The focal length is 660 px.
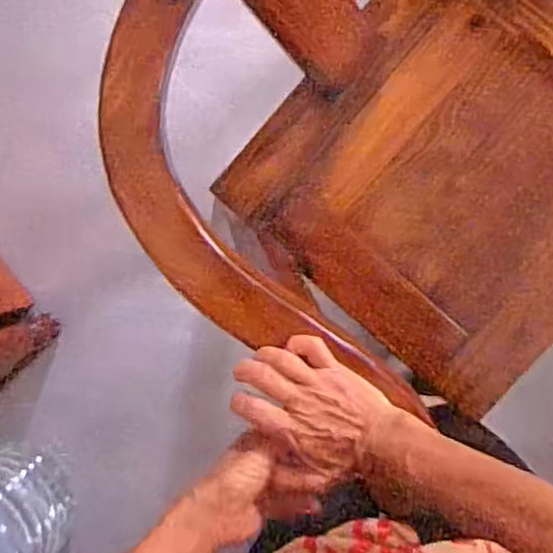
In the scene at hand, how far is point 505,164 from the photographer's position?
0.831 metres

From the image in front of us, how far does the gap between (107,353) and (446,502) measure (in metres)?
1.000

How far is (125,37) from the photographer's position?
494 mm

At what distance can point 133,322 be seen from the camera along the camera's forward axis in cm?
136.0

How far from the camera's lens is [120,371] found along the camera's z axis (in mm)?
1369

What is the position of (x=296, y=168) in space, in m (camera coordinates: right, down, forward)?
(0.025, -0.142, 0.831)

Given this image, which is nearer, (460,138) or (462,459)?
(462,459)

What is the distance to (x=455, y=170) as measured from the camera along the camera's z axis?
32.86 inches

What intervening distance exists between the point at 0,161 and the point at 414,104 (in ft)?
3.221

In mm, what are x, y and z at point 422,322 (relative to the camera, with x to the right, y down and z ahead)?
(183, 51, 848)

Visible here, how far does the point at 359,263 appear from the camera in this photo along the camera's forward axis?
851 mm

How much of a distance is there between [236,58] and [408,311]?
59.1cm

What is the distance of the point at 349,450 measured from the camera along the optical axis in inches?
21.17

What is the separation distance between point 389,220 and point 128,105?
0.428 meters

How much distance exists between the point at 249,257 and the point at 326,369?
0.318 m

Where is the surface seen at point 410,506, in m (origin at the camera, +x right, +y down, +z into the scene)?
(0.096, 0.163, 0.509)

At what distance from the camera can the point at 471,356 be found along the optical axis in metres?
0.836

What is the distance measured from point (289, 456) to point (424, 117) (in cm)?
47.9

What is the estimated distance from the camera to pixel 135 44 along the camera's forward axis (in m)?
0.498
